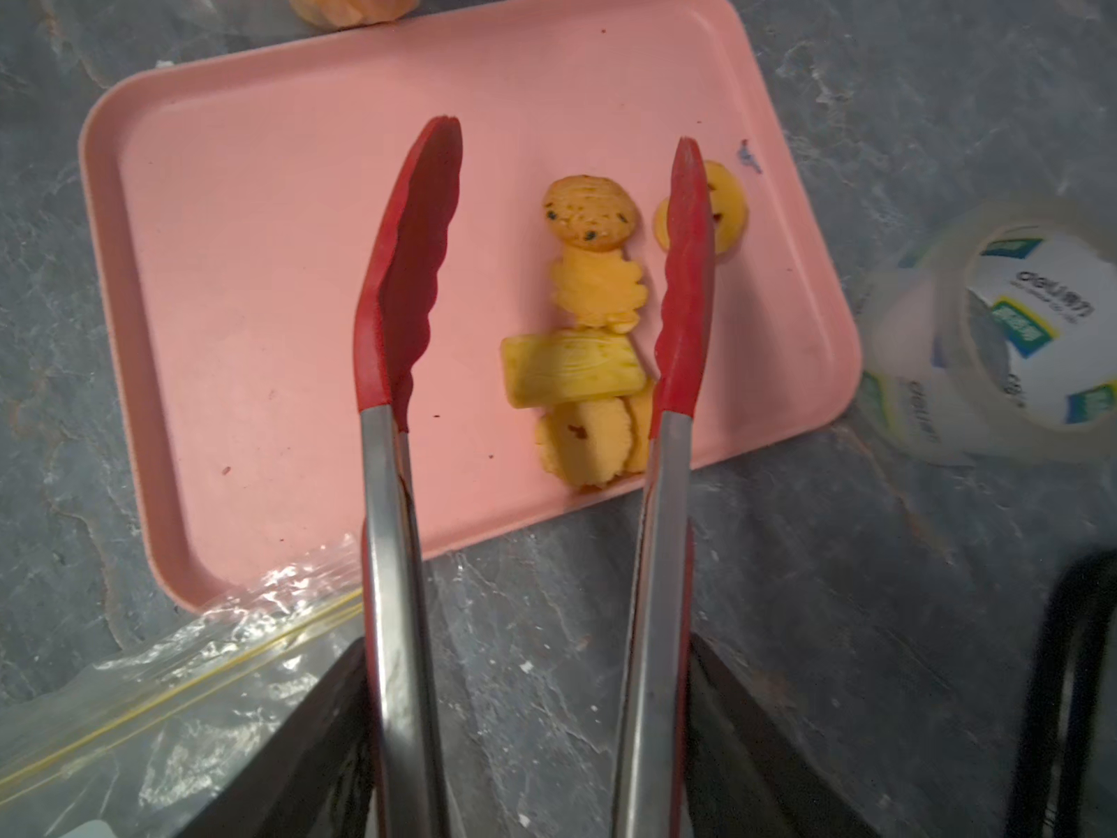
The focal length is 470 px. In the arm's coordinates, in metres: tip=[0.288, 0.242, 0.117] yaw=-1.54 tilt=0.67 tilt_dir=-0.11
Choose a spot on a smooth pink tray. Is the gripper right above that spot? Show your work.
Smooth pink tray: at (240, 155)
Where the gripper would land: (504, 587)
Gap right in the picture ≈ -0.125 m
Gap up in the picture ≈ 0.176 m
Picture right, in the arm's axes = (cos(yaw), sin(yaw)) = (cos(-1.54), sin(-1.54)) = (0.031, -1.000)
Picture up, in the arm's axes = (-sin(yaw), cos(yaw)) = (1.000, 0.031)
Move = gap right × picture right + gap up × picture up = -0.125 × (0.031, -1.000) + 0.176 × (1.000, 0.031) = (0.172, 0.130) m
Target = tip + move = (0.288, 0.242) + (0.172, 0.130) = (0.460, 0.372) m
Length of the move = √(0.172² + 0.130²) = 0.216 m
Lined up (within 0.02 m)? 0.216 ≥ 0.02, so no
